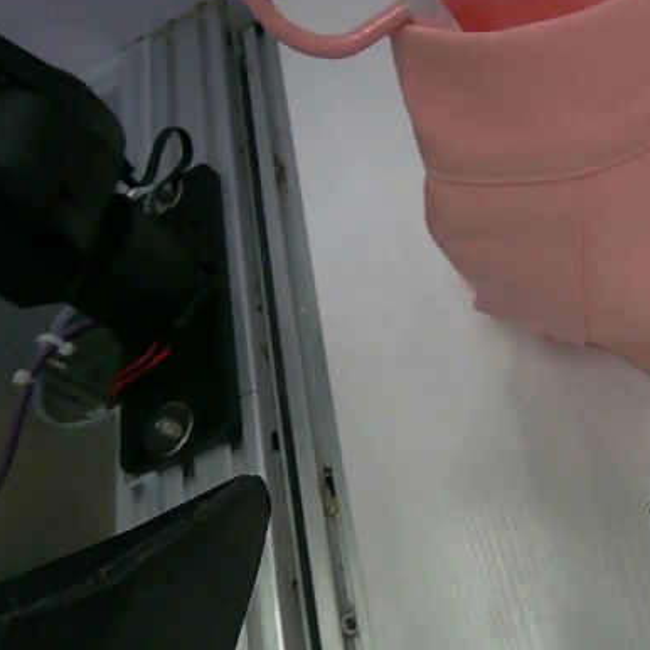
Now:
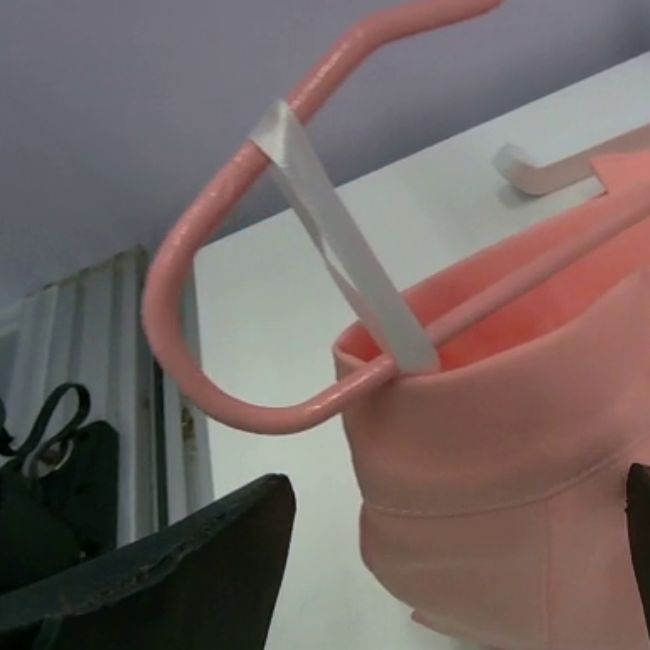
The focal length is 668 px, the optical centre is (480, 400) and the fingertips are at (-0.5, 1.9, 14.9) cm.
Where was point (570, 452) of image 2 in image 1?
[604, 134]
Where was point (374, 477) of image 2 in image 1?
[429, 142]
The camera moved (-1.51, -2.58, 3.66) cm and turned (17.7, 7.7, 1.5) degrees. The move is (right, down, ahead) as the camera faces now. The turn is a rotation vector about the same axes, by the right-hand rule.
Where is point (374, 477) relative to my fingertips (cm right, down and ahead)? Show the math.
Same point in image 1: (429, 142)
Lens distortion: small
With the camera's turn undone = (429, 142) rotated by (-17.7, -7.7, -1.5) degrees = (339, 360)
Parallax in y = 360 − 477 = -117 px
Pixels from centre = 360 − 400 = -40 px
Depth = (focal length × move down − pixels from centre × move ahead) ÷ parallax = (668 × (-2.58) − (-40) × 3.66) ÷ (-117) = (-1723.44 − (-146.4)) ÷ (-117) = -1577.04 ÷ (-117) = 13.5 cm
Right of the camera = (x − centre x) × depth ÷ focal length = (374 − 480) × 13.5 ÷ 668 = -2.1 cm
Down from the camera = (y − centre y) × depth ÷ focal length = (477 − 400) × 13.5 ÷ 668 = 1.6 cm
Offset = (right, down, depth) − fingertips = (-2.1, 1.6, 13.5) − (-0.5, 1.9, 14.9) = (-1.6, -0.3, -1.4) cm
Between the fingers? maybe
